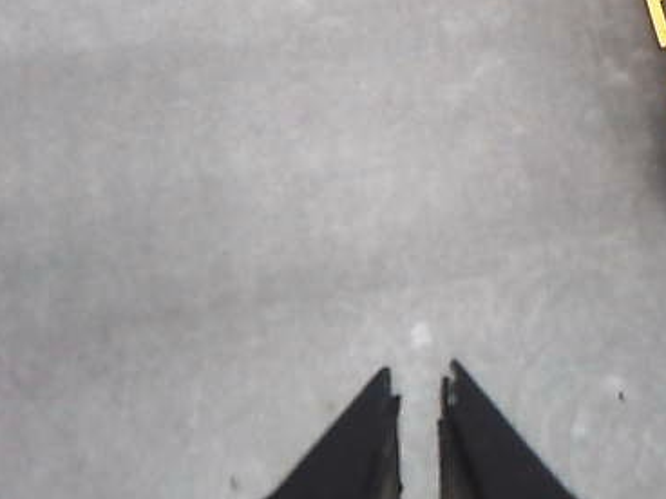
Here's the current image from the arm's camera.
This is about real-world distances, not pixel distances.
The vector from the spot at pixel 355,490 to the spot at pixel 538,20 has a length of 12.2 inches.
The depth at the spot at pixel 364,15 is 14.2 inches.
The depth of the spot at pixel 654,122 is 13.5 inches.
From the look of it, the spot at pixel 201,317 is 12.8 inches from the camera.
Between the spot at pixel 326,42 and the spot at pixel 355,490, the one lying at greater depth is the spot at pixel 326,42.
The spot at pixel 551,386 appears at a camera distance of 12.4 inches.
The camera is separated from the spot at pixel 538,20 by 14.1 inches.
